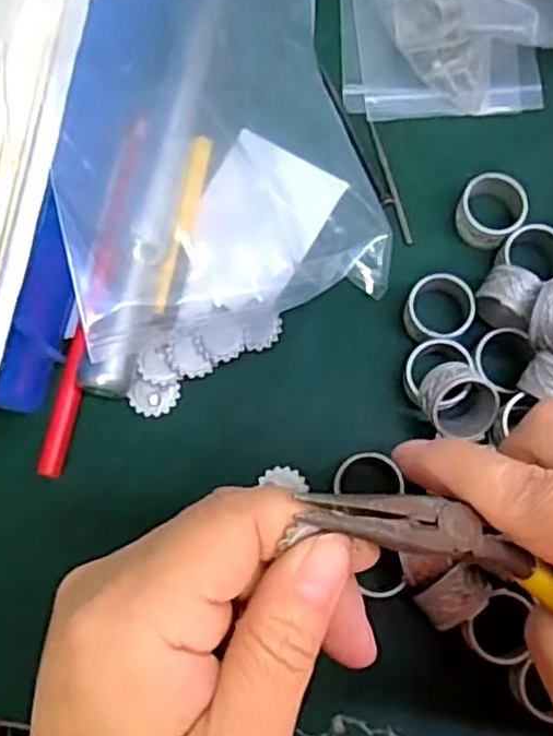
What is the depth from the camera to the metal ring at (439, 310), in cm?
31.6
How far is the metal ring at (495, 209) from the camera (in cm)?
32.4
